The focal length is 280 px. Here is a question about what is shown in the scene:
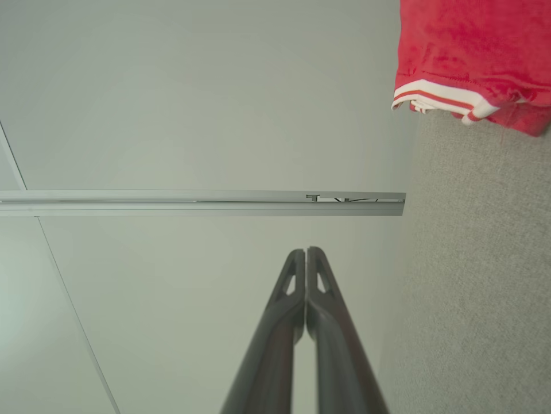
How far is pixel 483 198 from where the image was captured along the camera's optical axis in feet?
0.66

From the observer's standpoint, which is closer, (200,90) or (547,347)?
(547,347)

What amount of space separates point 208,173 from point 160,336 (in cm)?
59.5

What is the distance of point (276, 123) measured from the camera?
2.261 ft

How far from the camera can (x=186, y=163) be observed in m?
0.75

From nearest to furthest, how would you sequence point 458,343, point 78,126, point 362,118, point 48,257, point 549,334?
point 549,334 < point 458,343 < point 362,118 < point 78,126 < point 48,257

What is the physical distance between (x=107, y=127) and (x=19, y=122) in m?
0.23

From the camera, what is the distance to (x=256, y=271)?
2.744 feet

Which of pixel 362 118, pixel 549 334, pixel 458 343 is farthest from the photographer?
pixel 362 118

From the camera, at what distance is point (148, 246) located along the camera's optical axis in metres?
0.84

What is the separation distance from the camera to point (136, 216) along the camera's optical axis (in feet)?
2.65

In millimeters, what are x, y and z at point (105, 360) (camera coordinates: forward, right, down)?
(1015, -615, 552)

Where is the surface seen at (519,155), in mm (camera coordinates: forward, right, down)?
(167, 155, -33)

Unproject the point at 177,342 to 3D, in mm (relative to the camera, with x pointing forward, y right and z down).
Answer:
(950, -335, 458)

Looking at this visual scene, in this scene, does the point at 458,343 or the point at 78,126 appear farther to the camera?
the point at 78,126

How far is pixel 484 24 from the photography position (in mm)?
153

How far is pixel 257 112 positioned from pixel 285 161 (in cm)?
13.1

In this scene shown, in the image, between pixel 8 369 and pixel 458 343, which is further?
pixel 8 369

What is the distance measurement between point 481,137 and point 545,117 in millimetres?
68

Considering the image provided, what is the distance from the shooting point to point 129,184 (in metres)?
0.78

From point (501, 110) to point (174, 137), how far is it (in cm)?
69.4

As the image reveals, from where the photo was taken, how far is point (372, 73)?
24.68 inches

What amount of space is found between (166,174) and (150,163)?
4.8cm
